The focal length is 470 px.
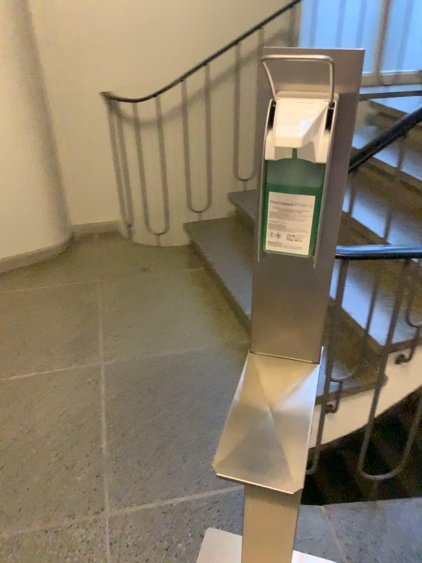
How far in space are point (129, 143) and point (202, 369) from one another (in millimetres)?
1656

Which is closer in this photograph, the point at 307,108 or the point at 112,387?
the point at 307,108

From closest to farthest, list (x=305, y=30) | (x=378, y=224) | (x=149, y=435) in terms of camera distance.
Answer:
(x=149, y=435) → (x=378, y=224) → (x=305, y=30)

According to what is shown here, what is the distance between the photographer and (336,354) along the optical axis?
1.89 m

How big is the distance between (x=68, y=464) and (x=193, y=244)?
1.53 m

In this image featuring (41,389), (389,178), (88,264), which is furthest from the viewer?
(88,264)

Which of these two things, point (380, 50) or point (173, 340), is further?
point (380, 50)

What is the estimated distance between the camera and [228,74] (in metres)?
2.94

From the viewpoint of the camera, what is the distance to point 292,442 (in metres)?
0.71

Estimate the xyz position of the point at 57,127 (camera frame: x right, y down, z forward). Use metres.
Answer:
(-0.94, -0.90, 2.85)

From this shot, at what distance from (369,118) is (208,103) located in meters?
1.04

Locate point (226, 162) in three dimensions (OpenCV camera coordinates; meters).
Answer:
(0.11, -0.77, 3.18)

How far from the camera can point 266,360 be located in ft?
2.80

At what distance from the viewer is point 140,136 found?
118 inches

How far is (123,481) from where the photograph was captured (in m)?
1.58

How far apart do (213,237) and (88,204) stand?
0.93 metres

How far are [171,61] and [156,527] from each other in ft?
8.26

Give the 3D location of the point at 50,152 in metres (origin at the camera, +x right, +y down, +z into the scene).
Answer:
(-0.96, -0.75, 2.81)

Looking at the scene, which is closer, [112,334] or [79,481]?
[79,481]

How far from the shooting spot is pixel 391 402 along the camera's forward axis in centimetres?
175

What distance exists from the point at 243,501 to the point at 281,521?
0.32 ft

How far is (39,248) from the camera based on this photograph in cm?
290

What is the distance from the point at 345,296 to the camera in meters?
1.72
